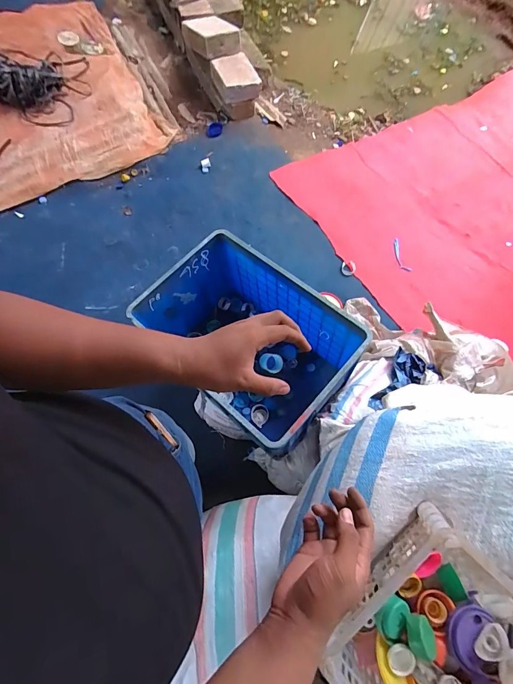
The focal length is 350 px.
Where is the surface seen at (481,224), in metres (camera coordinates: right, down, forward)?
(1.329, -0.694, 2.070)

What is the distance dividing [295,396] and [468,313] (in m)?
1.043

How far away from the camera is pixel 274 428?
1.243 metres

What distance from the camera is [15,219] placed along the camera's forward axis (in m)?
1.767

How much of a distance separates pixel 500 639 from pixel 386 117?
2655mm

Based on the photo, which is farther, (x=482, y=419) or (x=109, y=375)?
(x=482, y=419)

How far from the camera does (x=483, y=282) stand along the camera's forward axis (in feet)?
5.889

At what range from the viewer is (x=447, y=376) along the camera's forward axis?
1.284 m

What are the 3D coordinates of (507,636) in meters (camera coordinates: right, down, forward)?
(0.386, 0.452, 0.539)

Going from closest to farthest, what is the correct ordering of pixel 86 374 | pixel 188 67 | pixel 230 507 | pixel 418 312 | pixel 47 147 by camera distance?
1. pixel 86 374
2. pixel 230 507
3. pixel 418 312
4. pixel 47 147
5. pixel 188 67

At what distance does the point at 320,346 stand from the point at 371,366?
0.710 ft

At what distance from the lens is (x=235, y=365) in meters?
0.403

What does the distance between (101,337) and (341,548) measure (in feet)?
1.118

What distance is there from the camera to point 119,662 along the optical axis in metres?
0.265

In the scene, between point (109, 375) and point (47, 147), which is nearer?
point (109, 375)

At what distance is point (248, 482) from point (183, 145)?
1.748 m

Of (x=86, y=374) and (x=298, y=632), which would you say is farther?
(x=86, y=374)

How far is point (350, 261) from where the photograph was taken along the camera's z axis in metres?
1.755

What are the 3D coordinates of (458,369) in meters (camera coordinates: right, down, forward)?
(0.734, 0.100, 1.272)

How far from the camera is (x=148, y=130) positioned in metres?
1.952

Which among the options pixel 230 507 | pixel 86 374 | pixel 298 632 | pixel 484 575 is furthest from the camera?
pixel 230 507

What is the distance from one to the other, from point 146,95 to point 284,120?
855mm

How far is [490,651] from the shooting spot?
0.524 metres
